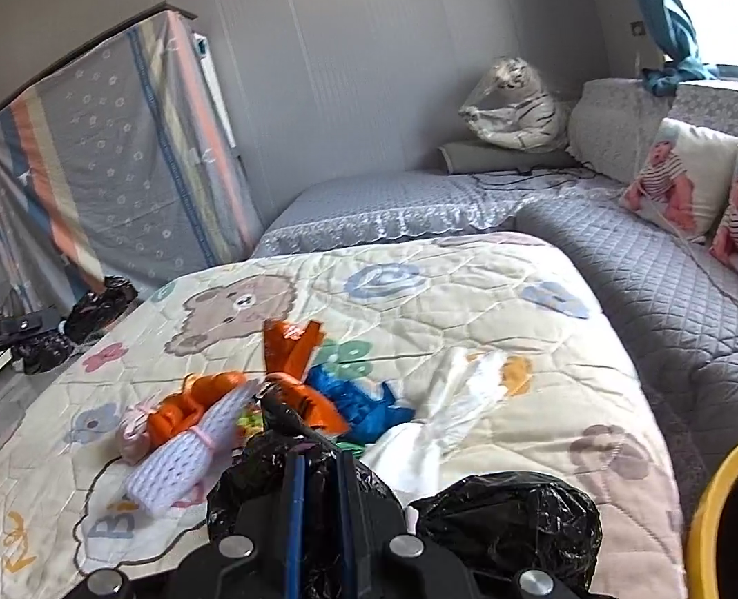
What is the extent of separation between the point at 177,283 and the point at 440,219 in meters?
0.961

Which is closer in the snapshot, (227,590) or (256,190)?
(227,590)

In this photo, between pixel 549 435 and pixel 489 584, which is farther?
pixel 549 435

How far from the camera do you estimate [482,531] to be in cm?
12.0

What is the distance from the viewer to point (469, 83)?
2.134m

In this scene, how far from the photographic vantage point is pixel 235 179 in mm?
1988

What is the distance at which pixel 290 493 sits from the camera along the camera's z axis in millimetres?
90

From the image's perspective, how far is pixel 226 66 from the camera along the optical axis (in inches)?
82.63

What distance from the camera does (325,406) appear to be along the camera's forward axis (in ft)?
0.959

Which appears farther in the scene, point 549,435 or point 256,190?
point 256,190

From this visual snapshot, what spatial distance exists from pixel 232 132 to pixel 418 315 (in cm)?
222.5

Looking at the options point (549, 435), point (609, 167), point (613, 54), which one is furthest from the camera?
point (613, 54)

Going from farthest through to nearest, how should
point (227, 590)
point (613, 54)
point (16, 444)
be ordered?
point (613, 54), point (16, 444), point (227, 590)

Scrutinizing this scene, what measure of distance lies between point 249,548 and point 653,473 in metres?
0.279

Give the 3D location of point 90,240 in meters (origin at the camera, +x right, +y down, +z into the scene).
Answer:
(-1.504, -0.375, 1.960)

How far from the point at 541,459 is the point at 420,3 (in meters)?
2.468

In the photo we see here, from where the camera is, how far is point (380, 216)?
4.927ft

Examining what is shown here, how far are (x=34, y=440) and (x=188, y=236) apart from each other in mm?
1744

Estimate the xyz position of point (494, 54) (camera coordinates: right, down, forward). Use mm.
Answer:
(741, -1403, 2055)

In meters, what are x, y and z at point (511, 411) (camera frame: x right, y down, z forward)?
(0.108, 0.080, 0.297)

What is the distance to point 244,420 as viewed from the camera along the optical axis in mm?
302

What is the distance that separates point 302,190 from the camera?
2.419 meters

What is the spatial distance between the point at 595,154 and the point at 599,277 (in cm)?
131.1
